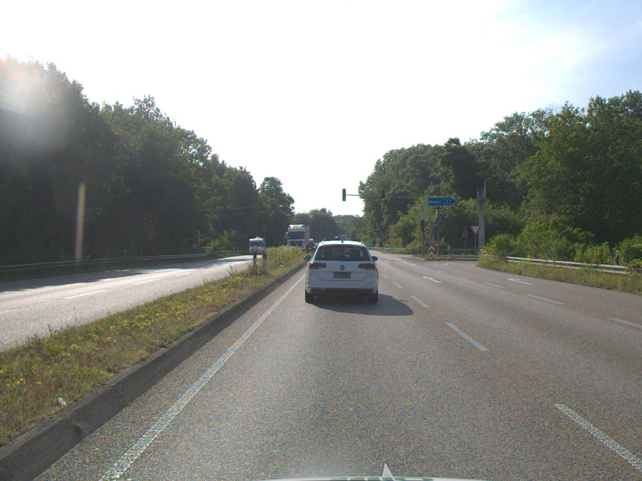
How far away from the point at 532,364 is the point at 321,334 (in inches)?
137

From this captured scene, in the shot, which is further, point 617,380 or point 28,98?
point 28,98

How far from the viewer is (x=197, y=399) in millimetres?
6282

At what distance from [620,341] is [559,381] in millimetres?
3660

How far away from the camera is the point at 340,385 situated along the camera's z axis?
22.6 feet

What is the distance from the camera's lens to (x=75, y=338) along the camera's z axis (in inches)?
315

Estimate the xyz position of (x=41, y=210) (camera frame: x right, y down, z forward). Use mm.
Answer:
(-16913, -1762, 39968)

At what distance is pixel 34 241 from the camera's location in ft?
139

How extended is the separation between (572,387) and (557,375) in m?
0.56

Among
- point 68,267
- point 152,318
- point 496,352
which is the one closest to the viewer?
point 496,352

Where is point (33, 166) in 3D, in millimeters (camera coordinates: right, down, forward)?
(-16754, -4116, 38546)

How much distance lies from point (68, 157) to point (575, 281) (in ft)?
105

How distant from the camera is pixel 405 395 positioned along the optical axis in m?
6.43

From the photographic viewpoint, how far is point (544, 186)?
4609 cm

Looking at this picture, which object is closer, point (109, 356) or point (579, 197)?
point (109, 356)

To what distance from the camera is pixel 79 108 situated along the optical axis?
1870 inches

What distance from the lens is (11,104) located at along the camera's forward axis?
3419 centimetres

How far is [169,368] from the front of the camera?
7.53 metres

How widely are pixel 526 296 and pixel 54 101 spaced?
112 feet

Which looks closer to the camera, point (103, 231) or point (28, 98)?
point (28, 98)

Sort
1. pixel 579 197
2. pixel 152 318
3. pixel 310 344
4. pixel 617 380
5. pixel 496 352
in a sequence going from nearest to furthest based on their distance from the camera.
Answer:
1. pixel 617 380
2. pixel 496 352
3. pixel 310 344
4. pixel 152 318
5. pixel 579 197

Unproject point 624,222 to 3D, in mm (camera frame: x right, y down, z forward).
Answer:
(20141, -1151, 42310)

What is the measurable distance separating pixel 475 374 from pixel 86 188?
123 feet
